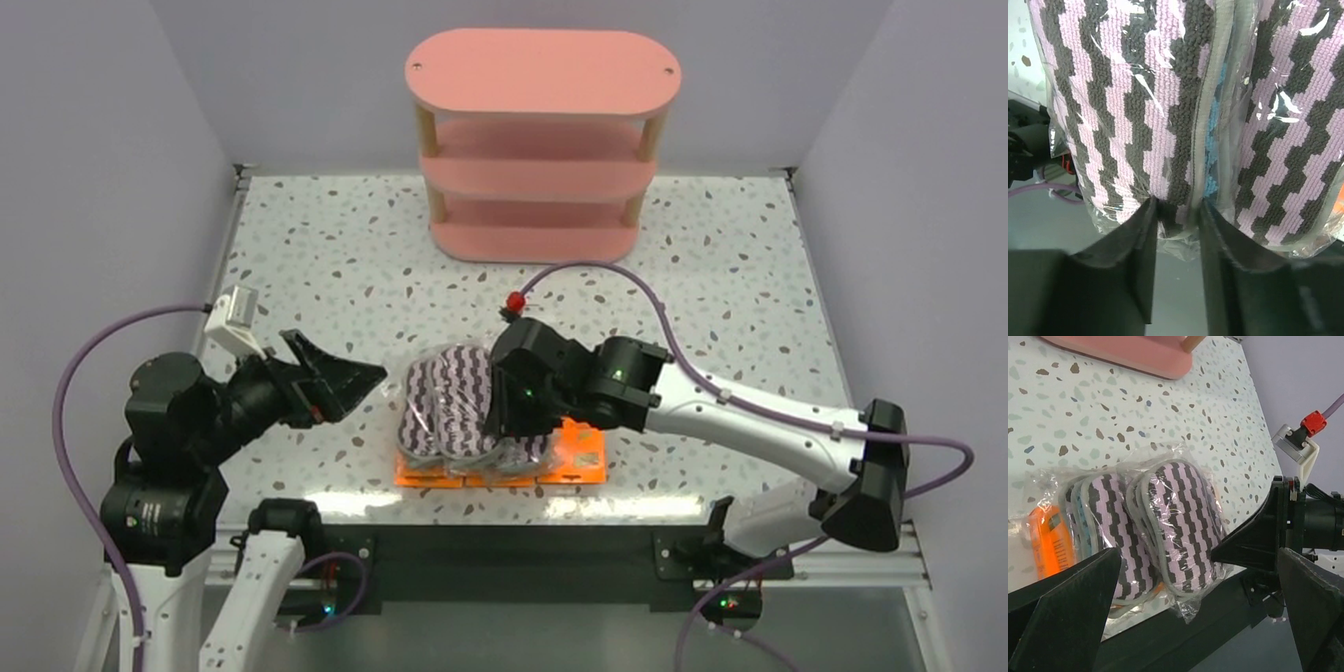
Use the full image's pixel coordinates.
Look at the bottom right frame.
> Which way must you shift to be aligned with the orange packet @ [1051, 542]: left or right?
Left
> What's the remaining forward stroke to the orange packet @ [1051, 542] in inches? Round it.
4 inches
